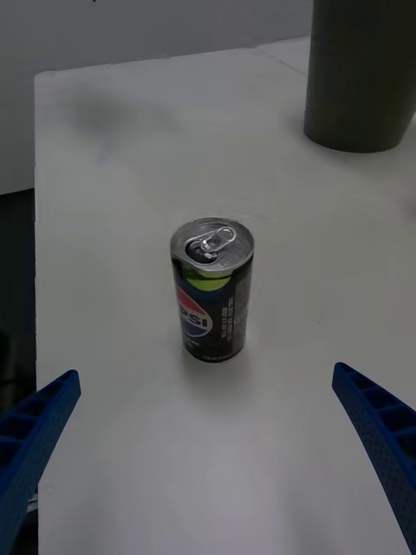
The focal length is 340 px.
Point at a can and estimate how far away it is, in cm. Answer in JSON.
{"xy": [211, 269], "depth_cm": 19.5}
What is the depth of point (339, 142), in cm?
49.9
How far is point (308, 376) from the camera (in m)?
0.25
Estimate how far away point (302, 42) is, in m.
0.99
